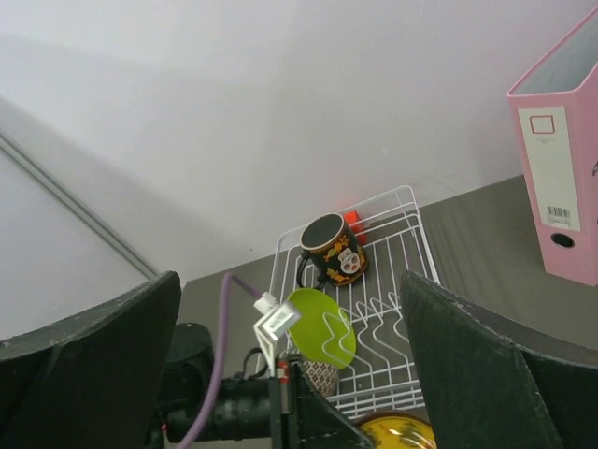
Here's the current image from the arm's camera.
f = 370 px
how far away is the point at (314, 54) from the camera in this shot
26.0 inches

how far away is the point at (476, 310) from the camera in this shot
4.0 inches

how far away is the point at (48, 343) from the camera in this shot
3.0 inches

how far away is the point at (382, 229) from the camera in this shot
33.2 inches

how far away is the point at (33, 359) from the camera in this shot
2.6 inches

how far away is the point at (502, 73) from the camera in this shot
25.1 inches

